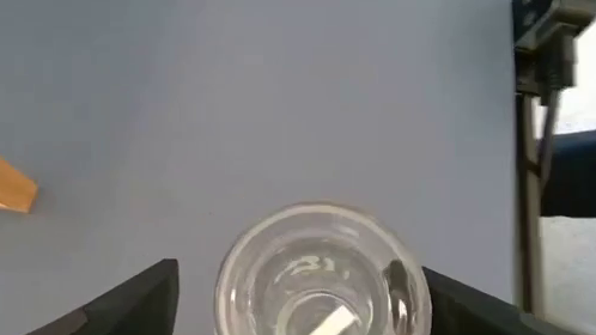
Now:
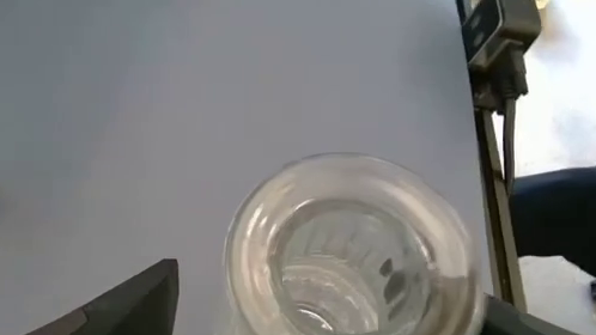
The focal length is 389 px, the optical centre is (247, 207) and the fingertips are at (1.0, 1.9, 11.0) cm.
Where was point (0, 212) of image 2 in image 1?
[51, 202]
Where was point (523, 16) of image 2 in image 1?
out of view
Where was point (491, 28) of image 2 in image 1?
[543, 7]
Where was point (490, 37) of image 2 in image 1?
[541, 19]
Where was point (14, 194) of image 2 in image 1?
[61, 184]
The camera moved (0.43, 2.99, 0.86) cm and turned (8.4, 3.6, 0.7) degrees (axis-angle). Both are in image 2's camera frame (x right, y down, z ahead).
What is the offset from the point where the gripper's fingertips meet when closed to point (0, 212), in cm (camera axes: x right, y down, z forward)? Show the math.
In image 1: (51, 202)
Lens distortion: small
Without the rotation = (51, 202) rotated by (-8.4, -3.6, -0.7) degrees = (18, 263)
Shift in y = 263 - 212 = 51 px
Pixels from centre = 263 - 207 = 56 px
Depth = (focal length * move down - pixels from centre * move ahead) / shift = (389 * 2.99 - 56 * 0.86) / 51 = (1163.11 - 48.16) / 51 = 1114.95 / 51 = 21.9 cm
Right of the camera ~ -14.1 cm
Down from the camera ~ 0.3 cm
Offset = (right, down, depth) - fingertips = (-14.1, 0.3, 21.9) - (1.0, 1.9, 11.0) = (-15.1, -1.6, 10.9) cm
Is that point where the fingertips would close? no
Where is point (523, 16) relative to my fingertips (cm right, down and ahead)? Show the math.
In image 1: out of view, so can't triangulate
Estimated depth ~ 24.1 cm
Right of the camera ~ 17.4 cm
Down from the camera ~ -12.0 cm
Offset = (right, down, depth) - fingertips = (17.4, -12.0, 24.1) - (1.0, 1.9, 11.0) = (16.4, -13.9, 13.1) cm
Is that point where the fingertips would close? no
